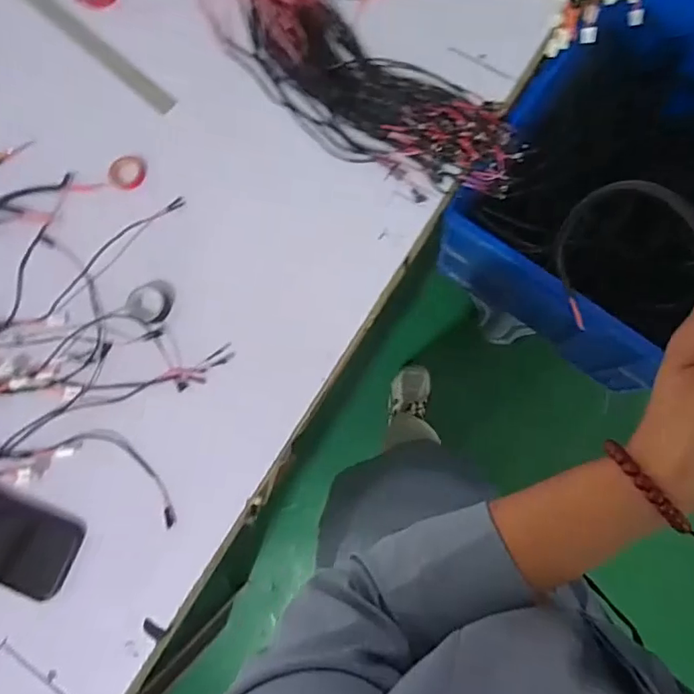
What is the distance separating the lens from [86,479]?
2.066 feet

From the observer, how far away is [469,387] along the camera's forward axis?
1224 mm

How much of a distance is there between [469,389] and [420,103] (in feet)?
2.445

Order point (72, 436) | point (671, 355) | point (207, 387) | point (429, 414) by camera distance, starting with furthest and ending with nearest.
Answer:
point (429, 414) → point (207, 387) → point (72, 436) → point (671, 355)

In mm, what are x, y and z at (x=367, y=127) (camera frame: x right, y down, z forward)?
(27, -280, 644)

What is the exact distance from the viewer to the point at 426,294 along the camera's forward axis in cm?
128.3

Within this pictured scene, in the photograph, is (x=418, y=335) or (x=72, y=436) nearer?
(x=72, y=436)

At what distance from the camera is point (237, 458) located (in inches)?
28.64

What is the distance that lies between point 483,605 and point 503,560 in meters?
0.028

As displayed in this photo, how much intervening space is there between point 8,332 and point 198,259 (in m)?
0.233

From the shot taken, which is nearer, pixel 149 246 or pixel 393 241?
pixel 149 246

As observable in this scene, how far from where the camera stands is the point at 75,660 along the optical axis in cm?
60.5

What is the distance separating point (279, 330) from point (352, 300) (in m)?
0.118

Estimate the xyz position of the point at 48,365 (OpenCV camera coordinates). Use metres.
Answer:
(-0.344, 0.018, 0.649)

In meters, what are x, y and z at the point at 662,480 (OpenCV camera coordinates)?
(0.158, 0.067, 0.257)

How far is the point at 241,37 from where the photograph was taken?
2.277ft

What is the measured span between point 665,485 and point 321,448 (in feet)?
3.317

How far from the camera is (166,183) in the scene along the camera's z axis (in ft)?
2.224

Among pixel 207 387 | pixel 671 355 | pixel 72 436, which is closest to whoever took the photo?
pixel 671 355

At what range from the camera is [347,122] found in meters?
0.652

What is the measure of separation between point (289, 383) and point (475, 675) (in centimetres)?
55.9

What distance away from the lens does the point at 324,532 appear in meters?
0.670
